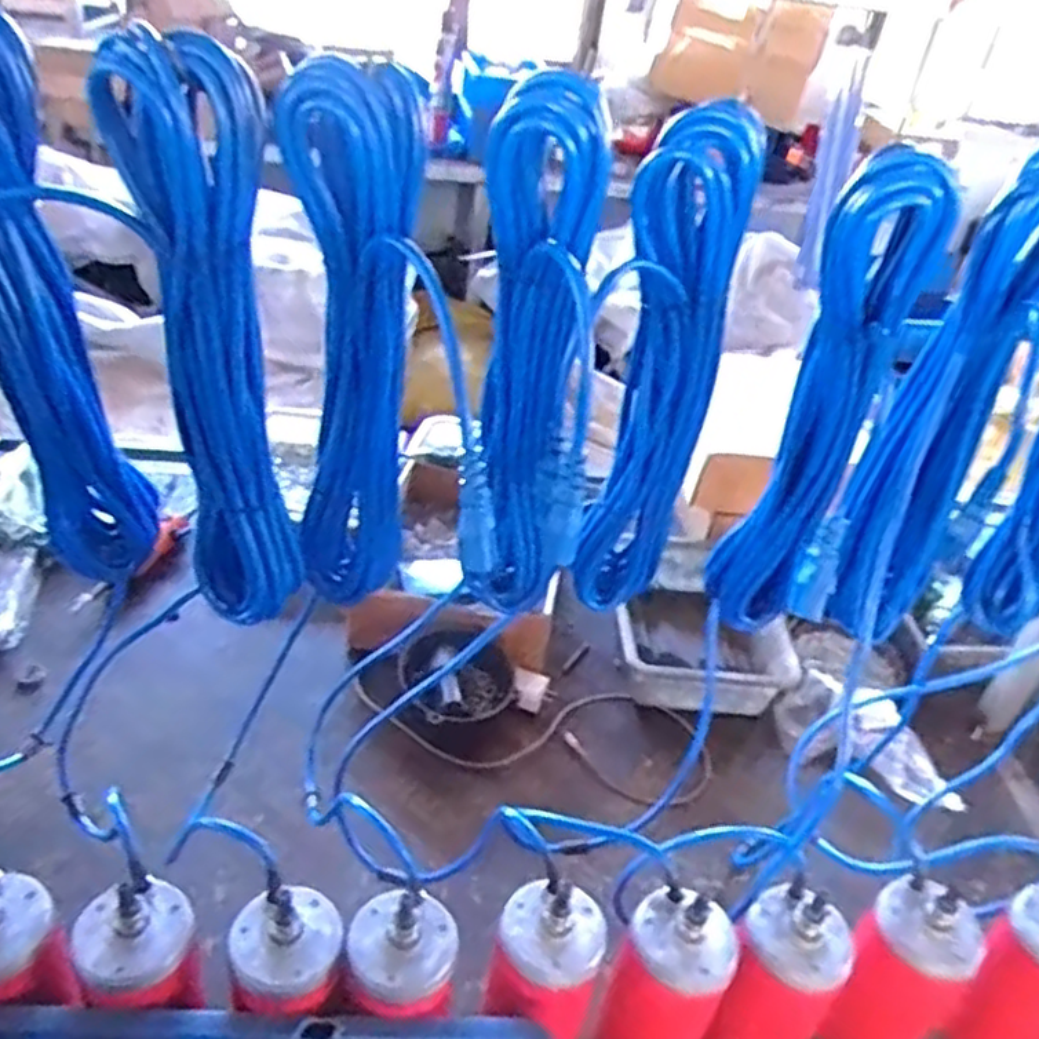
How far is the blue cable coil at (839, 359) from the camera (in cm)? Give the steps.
Edge pixels: (930, 155), (717, 612)
Actual size ~ 32.8 cm
Size in the image = sqrt((930 - 717)**2 + (612 - 155)**2) = 504 px
Focal length ~ 900 px
Depth = focal length * actual size / size in the image = 900 * 32.8 / 504 = 58.6 cm
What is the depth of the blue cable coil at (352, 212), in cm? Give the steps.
Edge pixels: (338, 55), (370, 593)
Actual size ~ 33.0 cm
Size in the image = sqrt((370 - 338)**2 + (593 - 55)**2) = 539 px
Depth = focal length * actual size / size in the image = 900 * 33.0 / 539 = 55.1 cm
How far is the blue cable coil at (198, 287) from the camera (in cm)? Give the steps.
Edge pixels: (146, 26), (280, 614)
Actual size ~ 35.4 cm
Size in the image = sqrt((280 - 146)**2 + (614 - 26)**2) = 603 px
Depth = focal length * actual size / size in the image = 900 * 35.4 / 603 = 52.8 cm
